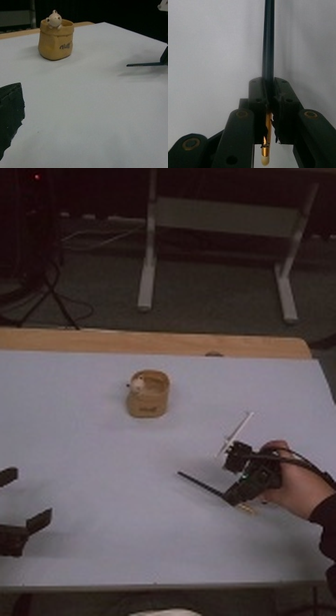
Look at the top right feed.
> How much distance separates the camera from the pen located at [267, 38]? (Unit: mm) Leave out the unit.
92
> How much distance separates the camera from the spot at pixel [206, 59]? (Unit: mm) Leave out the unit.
143
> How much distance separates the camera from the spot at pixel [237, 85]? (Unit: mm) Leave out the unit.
142
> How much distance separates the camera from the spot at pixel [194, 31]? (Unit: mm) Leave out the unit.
142
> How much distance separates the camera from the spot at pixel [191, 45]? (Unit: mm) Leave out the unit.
144
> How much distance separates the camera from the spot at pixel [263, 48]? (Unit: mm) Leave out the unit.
96
